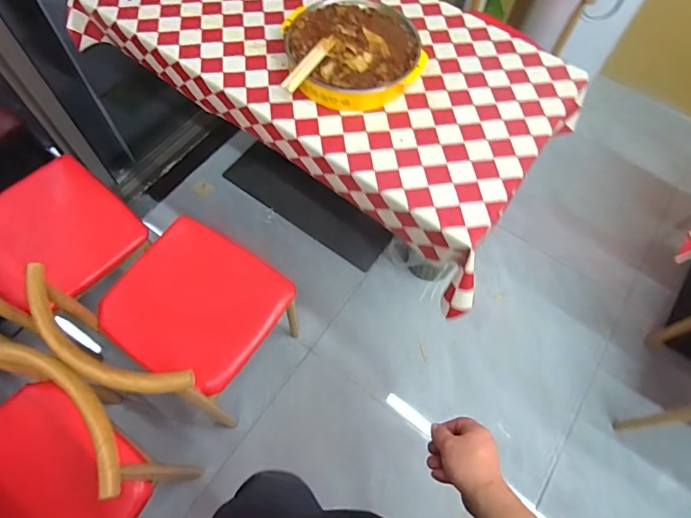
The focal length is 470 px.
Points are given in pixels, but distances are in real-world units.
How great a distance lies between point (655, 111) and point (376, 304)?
144.6cm

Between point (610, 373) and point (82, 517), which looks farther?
point (610, 373)

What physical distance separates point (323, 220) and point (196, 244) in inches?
22.18

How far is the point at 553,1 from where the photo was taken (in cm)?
144.5

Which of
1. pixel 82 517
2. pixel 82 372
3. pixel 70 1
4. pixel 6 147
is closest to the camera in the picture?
pixel 82 372

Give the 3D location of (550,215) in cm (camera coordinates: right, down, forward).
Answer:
(79.5, -16.9, 179.8)

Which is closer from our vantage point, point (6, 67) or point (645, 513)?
point (6, 67)

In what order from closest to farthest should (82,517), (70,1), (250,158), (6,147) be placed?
(82,517), (70,1), (6,147), (250,158)

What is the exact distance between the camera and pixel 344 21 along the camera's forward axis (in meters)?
1.064

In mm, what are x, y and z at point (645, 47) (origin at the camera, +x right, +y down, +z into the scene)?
(1542, -1090, 2319)

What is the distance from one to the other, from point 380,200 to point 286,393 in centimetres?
79.0

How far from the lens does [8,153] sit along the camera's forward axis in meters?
1.446

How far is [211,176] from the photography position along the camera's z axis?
183.2 cm

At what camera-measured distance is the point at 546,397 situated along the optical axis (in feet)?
5.054

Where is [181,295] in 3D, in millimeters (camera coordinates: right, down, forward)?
(-421, 91, 1211)

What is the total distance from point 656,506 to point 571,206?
99.7 centimetres

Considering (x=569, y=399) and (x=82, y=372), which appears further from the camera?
(x=569, y=399)

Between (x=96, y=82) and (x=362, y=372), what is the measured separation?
1.475 m

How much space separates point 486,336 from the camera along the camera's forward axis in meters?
1.586

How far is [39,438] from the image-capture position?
1.001 meters

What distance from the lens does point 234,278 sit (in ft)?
4.026

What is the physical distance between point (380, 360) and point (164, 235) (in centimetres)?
76.6

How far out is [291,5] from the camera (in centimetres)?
116.6
